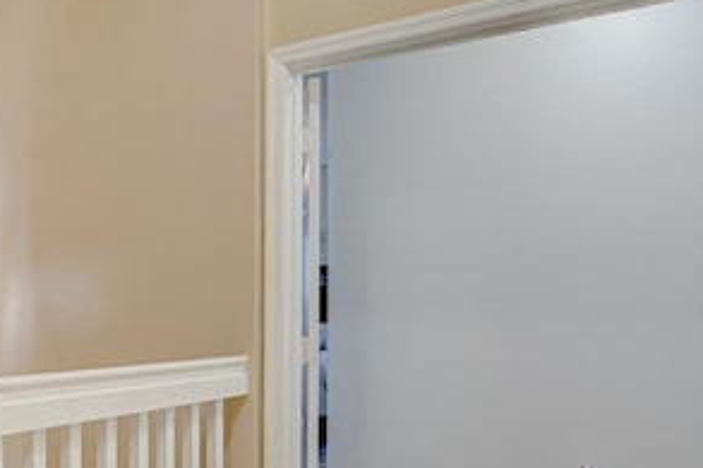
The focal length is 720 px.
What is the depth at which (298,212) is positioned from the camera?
93.5 inches

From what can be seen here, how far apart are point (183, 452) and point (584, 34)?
232 cm

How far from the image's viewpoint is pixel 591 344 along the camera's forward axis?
3087 millimetres

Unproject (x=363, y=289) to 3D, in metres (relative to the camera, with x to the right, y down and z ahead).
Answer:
(0.04, 0.28, 3.54)

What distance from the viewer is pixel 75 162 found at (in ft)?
9.22

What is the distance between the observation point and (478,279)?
3.30 meters

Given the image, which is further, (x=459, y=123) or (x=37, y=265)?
(x=459, y=123)

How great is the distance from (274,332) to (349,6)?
3.41ft

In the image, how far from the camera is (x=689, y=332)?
294 cm

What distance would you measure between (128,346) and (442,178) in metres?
1.63

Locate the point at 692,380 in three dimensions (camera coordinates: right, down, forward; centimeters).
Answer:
(126, 57, 293)

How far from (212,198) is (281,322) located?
0.50 m

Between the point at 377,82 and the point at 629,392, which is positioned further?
the point at 377,82

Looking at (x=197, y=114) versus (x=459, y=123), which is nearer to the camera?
(x=197, y=114)

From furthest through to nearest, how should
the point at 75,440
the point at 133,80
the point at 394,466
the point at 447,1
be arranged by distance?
the point at 394,466 > the point at 133,80 > the point at 447,1 > the point at 75,440

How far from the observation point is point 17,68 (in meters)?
3.05

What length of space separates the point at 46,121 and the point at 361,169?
4.88 ft

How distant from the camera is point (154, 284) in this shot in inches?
99.9

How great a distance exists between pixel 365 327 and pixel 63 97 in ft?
5.68

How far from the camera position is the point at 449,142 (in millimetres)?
3423

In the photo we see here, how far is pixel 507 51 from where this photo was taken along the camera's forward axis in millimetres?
3348

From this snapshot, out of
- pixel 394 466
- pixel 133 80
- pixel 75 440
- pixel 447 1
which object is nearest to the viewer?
pixel 75 440

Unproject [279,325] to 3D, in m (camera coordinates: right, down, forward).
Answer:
(-0.24, 0.30, 2.29)
